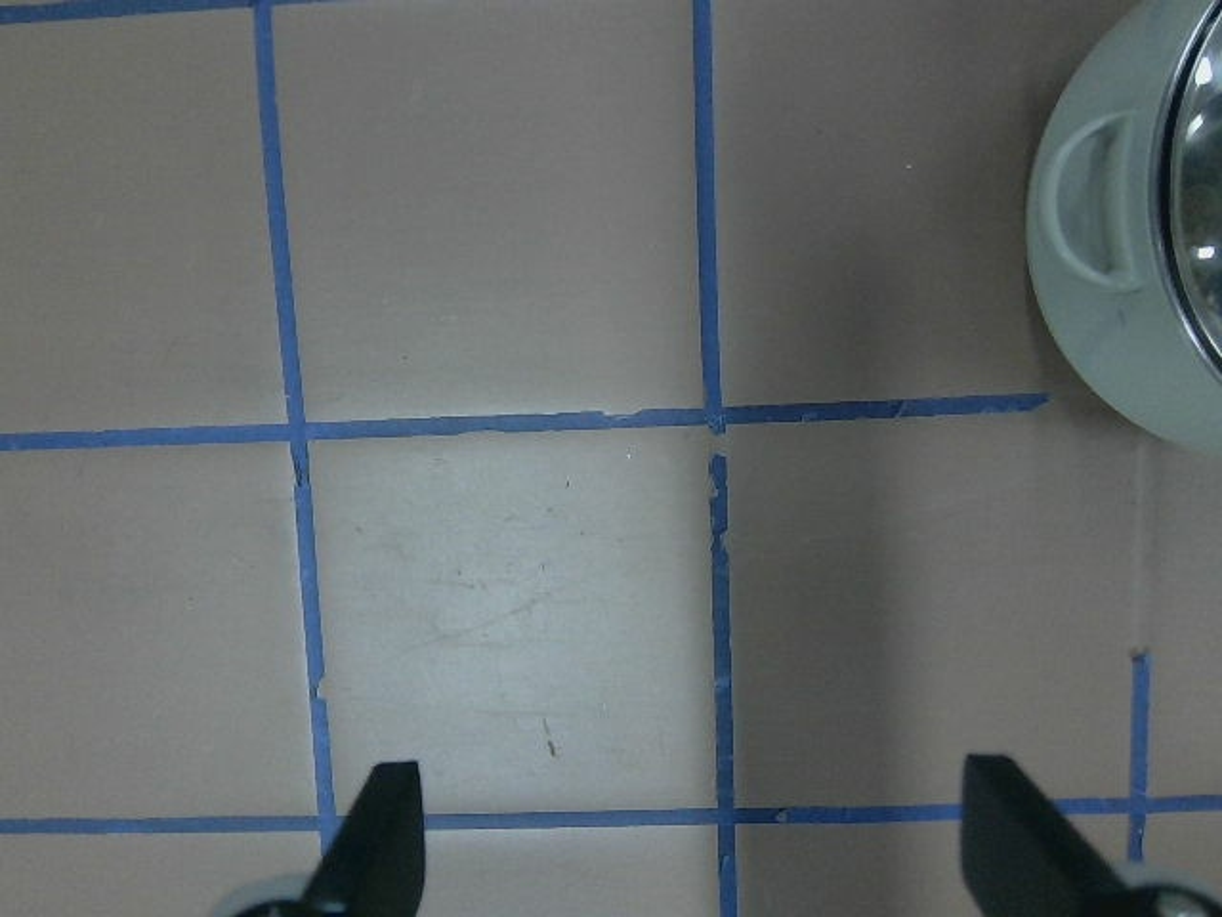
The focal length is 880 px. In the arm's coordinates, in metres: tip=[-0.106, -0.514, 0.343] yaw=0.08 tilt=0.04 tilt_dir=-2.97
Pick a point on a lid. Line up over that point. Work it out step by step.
Lid: at (1194, 176)
Going straight down, the gripper lands at: (661, 495)
Gap right in the picture ≈ 0.222 m
Gap up in the picture ≈ 0.150 m
Picture right, in the arm's axes = (cos(yaw), sin(yaw)) = (cos(0.08), sin(0.08)) = (0.997, 0.080)
Picture up, in the arm's axes = (-sin(yaw), cos(yaw)) = (-0.080, 0.997)
Move = gap right × picture right + gap up × picture up = 0.222 × (0.997, 0.080) + 0.150 × (-0.080, 0.997) = (0.209, 0.167) m
Goal = tip + move = (-0.106, -0.514) + (0.209, 0.167) = (0.103, -0.347) m
Length of the move = √(0.209² + 0.167²) = 0.268 m
Already lined up (within 0.02 m)? 0.268 ≥ 0.02, so no
